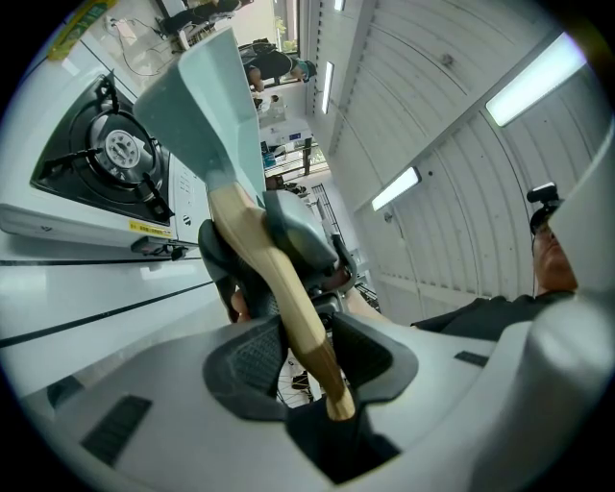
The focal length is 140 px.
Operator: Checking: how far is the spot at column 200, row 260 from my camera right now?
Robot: 0.35 m
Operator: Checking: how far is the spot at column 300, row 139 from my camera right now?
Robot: 3.70 m
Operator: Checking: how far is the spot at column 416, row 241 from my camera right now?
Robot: 2.10 m
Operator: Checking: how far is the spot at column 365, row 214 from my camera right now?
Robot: 3.41 m
